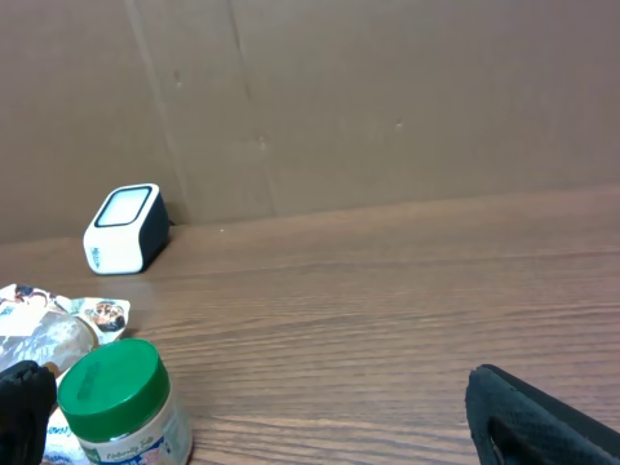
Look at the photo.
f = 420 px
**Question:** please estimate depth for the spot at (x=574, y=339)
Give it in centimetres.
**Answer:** 34.6 cm

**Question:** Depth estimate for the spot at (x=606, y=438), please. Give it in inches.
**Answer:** 2.6 in

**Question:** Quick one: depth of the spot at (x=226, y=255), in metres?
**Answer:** 0.565 m

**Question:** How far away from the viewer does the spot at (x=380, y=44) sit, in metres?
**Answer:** 0.533 m

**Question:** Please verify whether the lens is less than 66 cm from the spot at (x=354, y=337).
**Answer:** Yep

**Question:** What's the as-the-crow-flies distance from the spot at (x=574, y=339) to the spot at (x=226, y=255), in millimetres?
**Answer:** 390 mm

